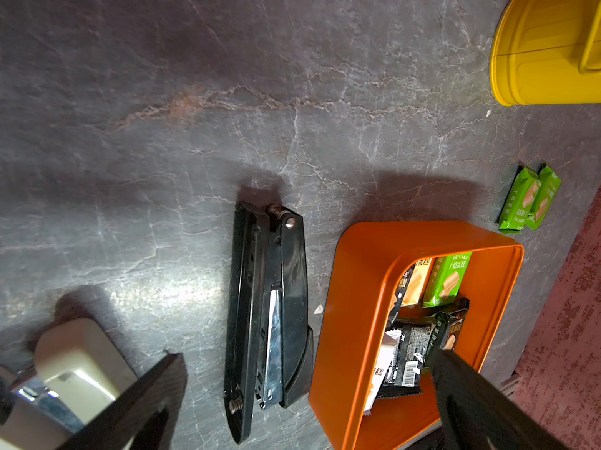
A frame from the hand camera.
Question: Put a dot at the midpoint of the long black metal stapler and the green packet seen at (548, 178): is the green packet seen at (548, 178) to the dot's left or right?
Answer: right

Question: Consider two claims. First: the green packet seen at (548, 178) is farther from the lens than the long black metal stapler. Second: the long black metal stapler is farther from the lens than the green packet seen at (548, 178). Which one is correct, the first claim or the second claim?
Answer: the first claim

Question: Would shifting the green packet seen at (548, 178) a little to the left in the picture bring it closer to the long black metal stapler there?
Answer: yes

